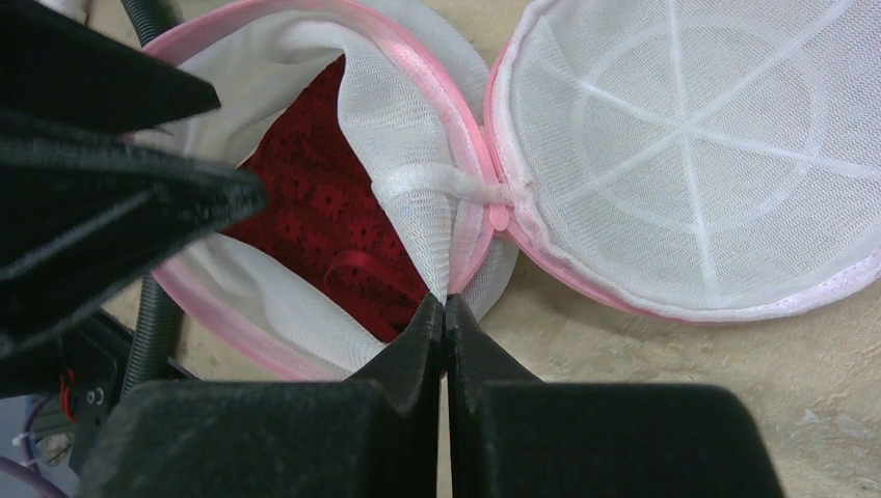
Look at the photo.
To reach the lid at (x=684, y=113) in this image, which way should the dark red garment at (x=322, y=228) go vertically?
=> Up.
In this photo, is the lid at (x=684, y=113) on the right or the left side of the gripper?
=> Right.
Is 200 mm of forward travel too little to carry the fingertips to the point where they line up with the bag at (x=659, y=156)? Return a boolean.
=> False
